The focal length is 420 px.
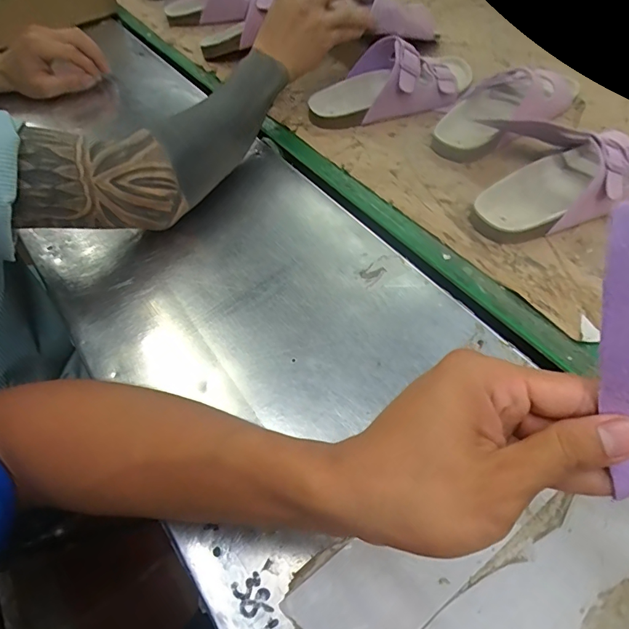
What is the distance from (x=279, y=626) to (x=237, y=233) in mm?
334

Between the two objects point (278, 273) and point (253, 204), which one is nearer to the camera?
point (278, 273)

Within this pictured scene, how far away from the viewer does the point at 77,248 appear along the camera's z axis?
17.31 inches

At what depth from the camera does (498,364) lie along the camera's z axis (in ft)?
0.639

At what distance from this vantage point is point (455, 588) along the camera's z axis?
0.260 metres

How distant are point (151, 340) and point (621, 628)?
37.9cm

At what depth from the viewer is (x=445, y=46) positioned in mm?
671

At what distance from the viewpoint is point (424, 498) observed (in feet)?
0.574

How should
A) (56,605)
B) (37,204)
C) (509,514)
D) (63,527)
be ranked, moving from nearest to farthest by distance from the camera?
(509,514) < (37,204) < (63,527) < (56,605)

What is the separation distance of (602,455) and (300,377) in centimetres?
21.5

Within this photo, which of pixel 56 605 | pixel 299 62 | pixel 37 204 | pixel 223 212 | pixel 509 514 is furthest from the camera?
pixel 56 605

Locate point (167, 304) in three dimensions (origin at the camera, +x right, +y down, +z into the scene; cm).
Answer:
(-13.6, -0.9, 39.0)

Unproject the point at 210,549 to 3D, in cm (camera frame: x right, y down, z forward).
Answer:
(-6.8, 15.5, 27.9)

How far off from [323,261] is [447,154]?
0.762 ft

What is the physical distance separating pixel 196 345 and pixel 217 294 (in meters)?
0.056

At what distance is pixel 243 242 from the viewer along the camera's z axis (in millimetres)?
429

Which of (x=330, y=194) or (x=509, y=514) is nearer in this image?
(x=509, y=514)

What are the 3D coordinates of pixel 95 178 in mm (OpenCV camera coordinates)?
(-190, -118, 367)

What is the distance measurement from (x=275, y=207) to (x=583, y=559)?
1.296 ft

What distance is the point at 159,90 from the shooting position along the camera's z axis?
606 millimetres

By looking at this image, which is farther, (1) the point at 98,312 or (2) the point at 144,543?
(2) the point at 144,543

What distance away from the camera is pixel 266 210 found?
1.508 ft

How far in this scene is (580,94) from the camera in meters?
0.580
